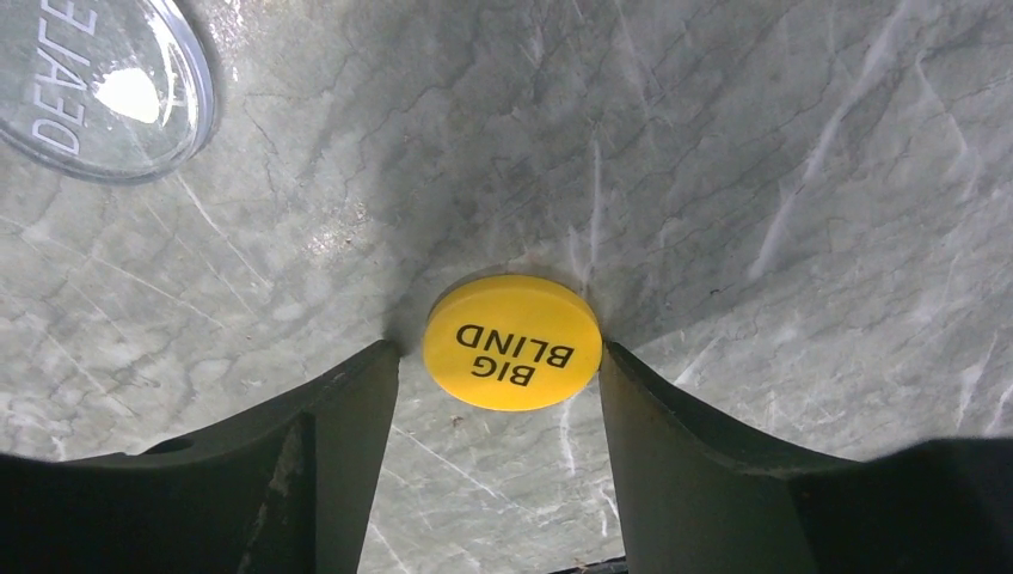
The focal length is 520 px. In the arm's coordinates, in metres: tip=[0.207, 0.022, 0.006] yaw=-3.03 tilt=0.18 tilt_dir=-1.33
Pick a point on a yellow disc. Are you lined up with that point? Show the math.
Yellow disc: pixel (511, 341)
Spot straight below the gripper: (496, 349)
Offset right in the picture ≈ 0.005 m
Offset up in the picture ≈ 0.008 m
Picture right, in the arm's axes = (cos(yaw), sin(yaw)) = (cos(-3.03), sin(-3.03)) = (-0.994, -0.111)
Picture up, in the arm's axes = (-sin(yaw), cos(yaw)) = (0.111, -0.994)
Move = offset right × picture right + offset up × picture up = 0.005 × (-0.994, -0.111) + 0.008 × (0.111, -0.994) = (-0.004, -0.009) m
New position = tip + move = (0.207, 0.022) + (-0.004, -0.009) = (0.203, 0.013) m
Length of the move = √((-0.004)² + (-0.009)²) = 0.010 m
Lined up (within 0.02 m)? 0.010 < 0.02, so yes
